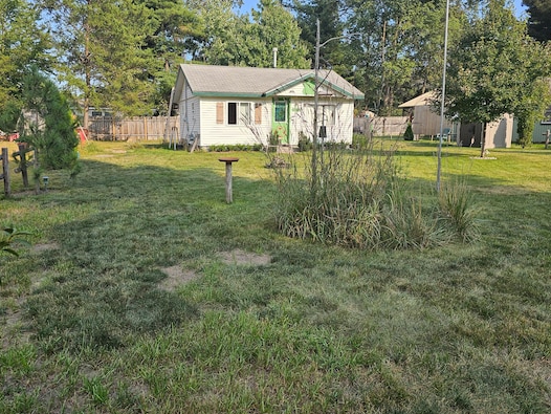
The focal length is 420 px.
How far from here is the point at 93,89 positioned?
22175 millimetres

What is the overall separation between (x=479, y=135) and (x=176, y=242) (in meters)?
19.7

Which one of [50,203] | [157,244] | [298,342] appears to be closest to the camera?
[298,342]

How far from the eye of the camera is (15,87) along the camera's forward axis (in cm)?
2571

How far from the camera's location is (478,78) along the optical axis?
13806 mm

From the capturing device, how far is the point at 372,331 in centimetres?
293

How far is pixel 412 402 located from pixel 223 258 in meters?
2.61

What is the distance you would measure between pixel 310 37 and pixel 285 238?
35.7 m

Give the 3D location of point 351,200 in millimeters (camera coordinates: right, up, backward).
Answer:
(908, 79, -5112)

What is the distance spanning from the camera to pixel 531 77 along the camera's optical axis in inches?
547

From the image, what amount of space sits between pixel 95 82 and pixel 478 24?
62.3 ft

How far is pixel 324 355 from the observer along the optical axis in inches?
103

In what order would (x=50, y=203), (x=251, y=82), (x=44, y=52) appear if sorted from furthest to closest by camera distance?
1. (x=44, y=52)
2. (x=251, y=82)
3. (x=50, y=203)

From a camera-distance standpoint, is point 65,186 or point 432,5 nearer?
point 65,186

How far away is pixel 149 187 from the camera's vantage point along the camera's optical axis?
8.77 meters

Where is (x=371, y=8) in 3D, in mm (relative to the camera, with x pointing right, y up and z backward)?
(7891, 16368, -34633)

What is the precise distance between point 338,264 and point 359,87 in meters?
35.2

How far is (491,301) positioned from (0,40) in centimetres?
3141

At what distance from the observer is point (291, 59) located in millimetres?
31607

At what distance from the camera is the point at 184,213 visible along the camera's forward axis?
640cm

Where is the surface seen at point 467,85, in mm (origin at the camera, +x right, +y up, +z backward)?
(6160, 3913, -13703)

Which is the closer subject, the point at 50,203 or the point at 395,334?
the point at 395,334

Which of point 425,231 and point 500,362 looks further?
point 425,231
